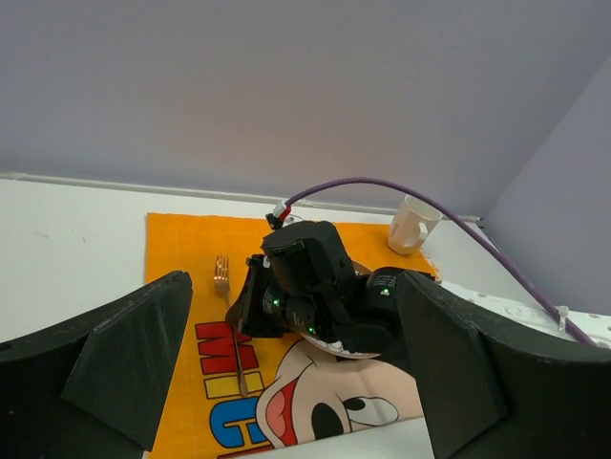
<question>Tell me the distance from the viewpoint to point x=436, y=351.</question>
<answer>4.2 inches.</answer>
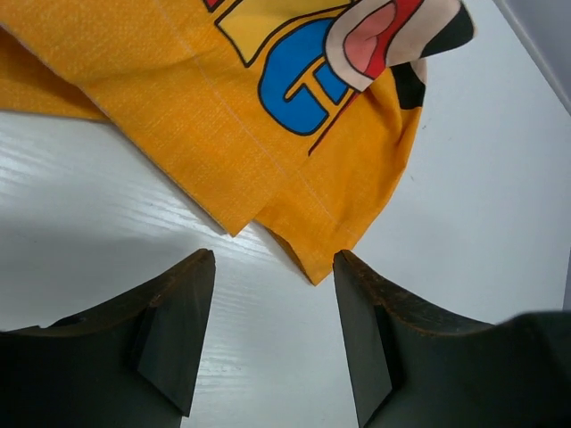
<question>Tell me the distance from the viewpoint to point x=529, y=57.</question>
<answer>18.1 inches.</answer>
